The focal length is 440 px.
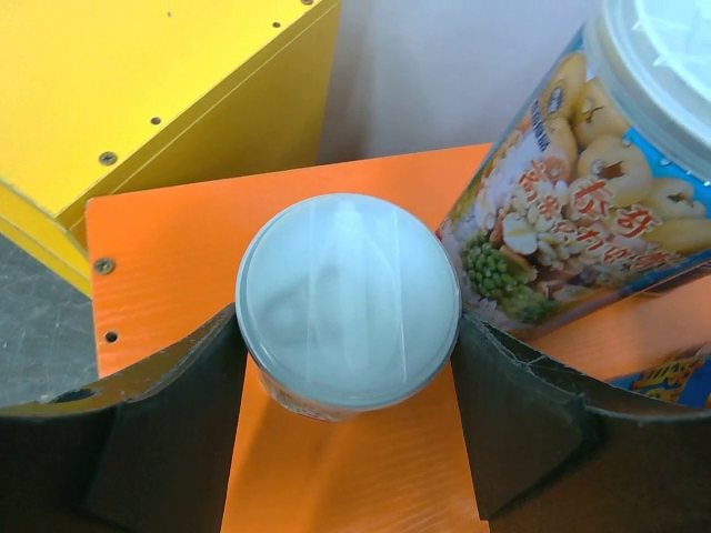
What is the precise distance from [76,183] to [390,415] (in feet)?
0.58

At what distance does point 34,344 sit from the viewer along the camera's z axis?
48.2 centimetres

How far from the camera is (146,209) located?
201mm

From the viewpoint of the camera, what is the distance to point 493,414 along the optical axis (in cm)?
9.9

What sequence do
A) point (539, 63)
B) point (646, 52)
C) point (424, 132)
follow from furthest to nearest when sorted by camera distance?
point (424, 132) > point (539, 63) > point (646, 52)

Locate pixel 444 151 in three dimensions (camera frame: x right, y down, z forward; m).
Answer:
(0.052, -0.067, 0.250)

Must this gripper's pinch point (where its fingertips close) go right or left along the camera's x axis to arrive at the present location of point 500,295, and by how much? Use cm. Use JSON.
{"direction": "right", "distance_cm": 5.0}

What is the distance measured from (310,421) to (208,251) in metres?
0.09

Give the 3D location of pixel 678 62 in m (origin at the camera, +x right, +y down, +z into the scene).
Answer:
(0.059, -0.037, 0.078)

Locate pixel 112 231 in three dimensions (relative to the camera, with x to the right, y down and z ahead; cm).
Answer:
(-10.9, -1.6, 19.4)

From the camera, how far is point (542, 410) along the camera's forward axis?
0.240ft

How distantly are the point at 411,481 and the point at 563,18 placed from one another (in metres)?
0.33

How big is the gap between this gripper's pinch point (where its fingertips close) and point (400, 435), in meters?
0.07

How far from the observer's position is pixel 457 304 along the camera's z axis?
12.8cm

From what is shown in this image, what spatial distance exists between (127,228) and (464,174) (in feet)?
0.57

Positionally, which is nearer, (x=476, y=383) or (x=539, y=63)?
(x=476, y=383)

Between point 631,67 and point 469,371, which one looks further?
point 469,371

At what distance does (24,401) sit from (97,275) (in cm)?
39.1

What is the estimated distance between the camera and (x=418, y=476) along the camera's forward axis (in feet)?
0.57

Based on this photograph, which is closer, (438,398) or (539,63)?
(438,398)

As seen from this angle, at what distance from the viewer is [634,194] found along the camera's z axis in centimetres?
9.1

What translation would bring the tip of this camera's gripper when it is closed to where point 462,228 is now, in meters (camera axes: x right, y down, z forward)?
(0.040, -0.031, 0.003)

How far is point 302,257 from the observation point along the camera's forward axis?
0.412 ft

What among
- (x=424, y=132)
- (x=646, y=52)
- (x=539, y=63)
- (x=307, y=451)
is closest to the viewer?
(x=646, y=52)

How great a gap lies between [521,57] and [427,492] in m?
0.33

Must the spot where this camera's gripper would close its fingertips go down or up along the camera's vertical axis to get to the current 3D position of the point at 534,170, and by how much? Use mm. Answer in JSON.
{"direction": "up", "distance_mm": 42}

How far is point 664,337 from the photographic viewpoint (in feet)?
0.73
